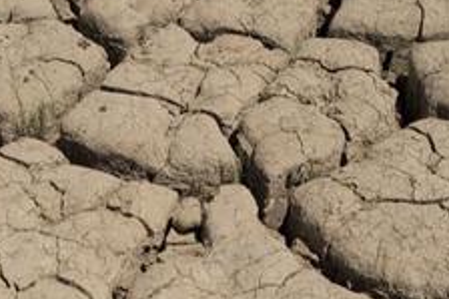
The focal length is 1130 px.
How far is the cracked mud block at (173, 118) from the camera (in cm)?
109.7
